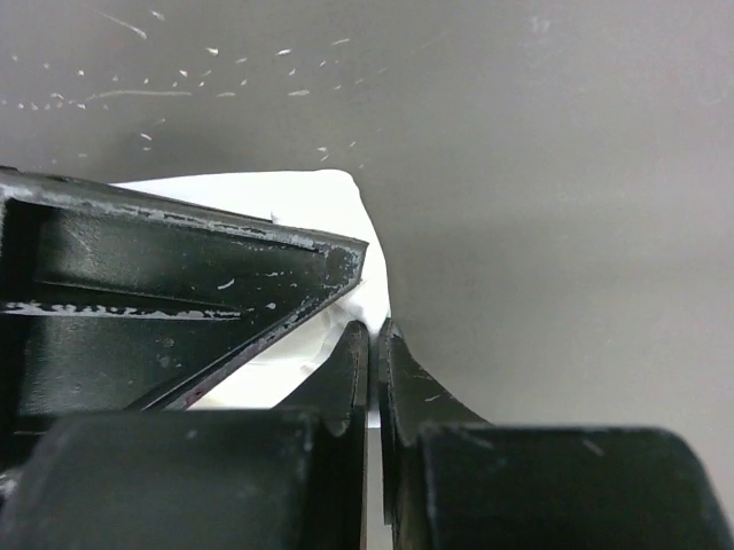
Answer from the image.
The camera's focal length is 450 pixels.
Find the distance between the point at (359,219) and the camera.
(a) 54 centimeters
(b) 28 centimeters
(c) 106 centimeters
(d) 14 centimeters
d
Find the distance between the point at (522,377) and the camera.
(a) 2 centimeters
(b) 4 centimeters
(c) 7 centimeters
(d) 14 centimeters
d
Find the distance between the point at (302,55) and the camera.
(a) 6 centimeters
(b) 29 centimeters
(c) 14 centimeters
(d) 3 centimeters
c
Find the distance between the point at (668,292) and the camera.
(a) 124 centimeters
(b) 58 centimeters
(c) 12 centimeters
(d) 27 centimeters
c
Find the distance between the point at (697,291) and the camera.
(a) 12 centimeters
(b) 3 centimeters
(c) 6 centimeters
a
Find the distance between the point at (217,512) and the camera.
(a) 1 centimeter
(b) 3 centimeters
b
